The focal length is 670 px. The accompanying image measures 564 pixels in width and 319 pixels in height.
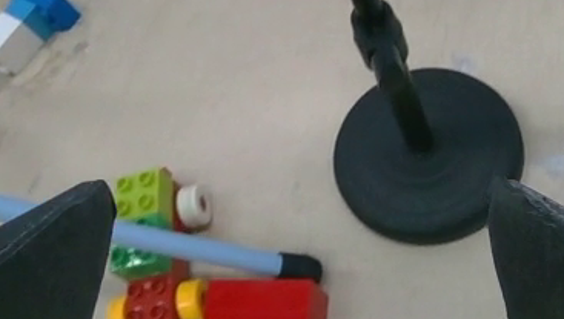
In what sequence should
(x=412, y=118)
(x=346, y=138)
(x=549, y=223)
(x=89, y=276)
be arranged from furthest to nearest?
(x=346, y=138) > (x=412, y=118) > (x=89, y=276) > (x=549, y=223)

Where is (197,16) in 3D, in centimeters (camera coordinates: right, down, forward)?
(-6.9, -11.8, 54.3)

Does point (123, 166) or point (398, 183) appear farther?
point (123, 166)

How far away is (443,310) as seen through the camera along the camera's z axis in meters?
0.369

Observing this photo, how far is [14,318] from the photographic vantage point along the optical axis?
0.336 feet

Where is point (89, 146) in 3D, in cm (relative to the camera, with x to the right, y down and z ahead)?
(-14.8, -1.1, 52.0)

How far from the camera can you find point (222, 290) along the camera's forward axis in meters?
0.388

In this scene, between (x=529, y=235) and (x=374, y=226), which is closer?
(x=529, y=235)

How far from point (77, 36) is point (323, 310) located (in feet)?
1.137

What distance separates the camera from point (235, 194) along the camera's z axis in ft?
1.486

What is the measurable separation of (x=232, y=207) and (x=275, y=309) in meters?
0.097

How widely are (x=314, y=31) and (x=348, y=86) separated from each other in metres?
0.060

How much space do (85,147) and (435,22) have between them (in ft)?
0.922

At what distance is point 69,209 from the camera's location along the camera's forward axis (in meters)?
0.126

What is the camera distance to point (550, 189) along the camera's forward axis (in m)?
0.375

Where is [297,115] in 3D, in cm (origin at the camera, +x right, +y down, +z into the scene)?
(1.1, -3.1, 46.2)

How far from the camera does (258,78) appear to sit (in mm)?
490

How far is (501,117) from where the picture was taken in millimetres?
389

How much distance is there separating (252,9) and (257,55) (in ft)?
0.153

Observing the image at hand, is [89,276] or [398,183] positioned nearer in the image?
[89,276]

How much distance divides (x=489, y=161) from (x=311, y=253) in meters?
0.120

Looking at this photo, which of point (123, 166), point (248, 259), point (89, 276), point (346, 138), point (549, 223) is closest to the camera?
point (549, 223)

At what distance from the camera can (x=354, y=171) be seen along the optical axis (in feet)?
1.347
